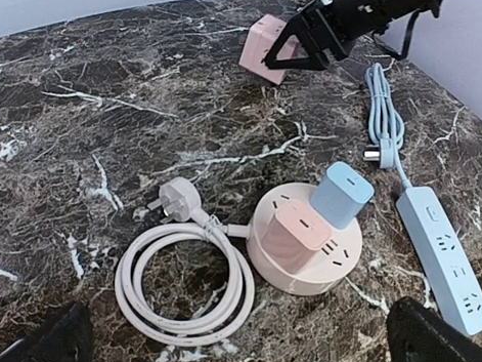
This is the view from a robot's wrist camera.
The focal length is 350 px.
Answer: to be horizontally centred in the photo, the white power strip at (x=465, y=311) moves left.
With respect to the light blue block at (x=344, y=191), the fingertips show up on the left side of the frame.
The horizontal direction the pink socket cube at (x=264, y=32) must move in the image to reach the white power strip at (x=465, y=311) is right.
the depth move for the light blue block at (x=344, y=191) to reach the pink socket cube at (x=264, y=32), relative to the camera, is farther
